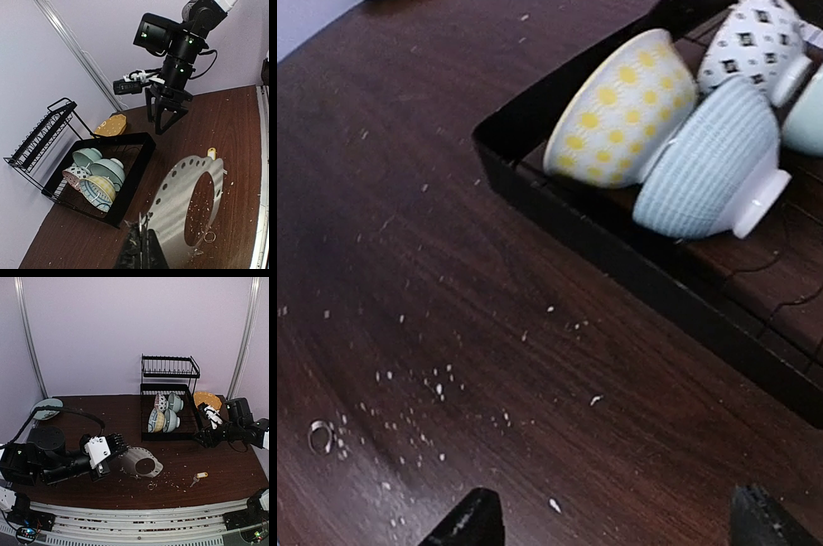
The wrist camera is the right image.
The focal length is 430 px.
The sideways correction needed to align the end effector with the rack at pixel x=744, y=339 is 6.3 cm right.
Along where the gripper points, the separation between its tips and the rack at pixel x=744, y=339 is 10.5 cm.
